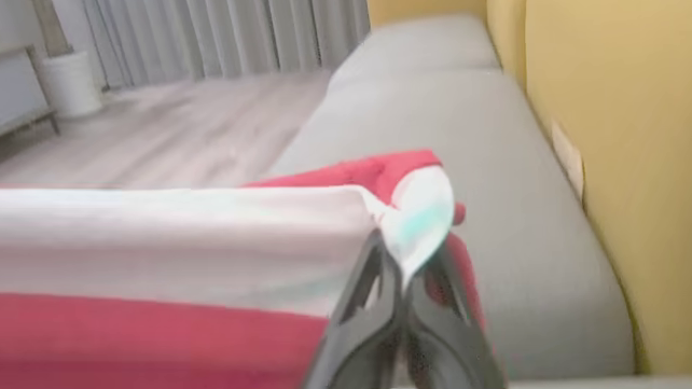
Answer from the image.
Q1. How far does point (208, 21) lie from the point of view of this shot, in m?
A1. 3.79

Q2. Measure point (137, 128) to point (208, 21), straight line. (in m)
A2. 1.20

Q3. Next, the distance between point (591, 183) and point (649, 349). (in m)
A3. 0.28

Q4. How far is it from point (474, 35) over to point (489, 3), in m?
A4. 0.30

Q5. I want to know how far point (474, 35) is from the camera. (in m)
A5. 2.06

Q6. Which has more distance from the camera: point (489, 3) or point (81, 113)?
A6. point (81, 113)

Q7. how far away is point (591, 183) from the camera in this shot
(in m)
A7. 0.76

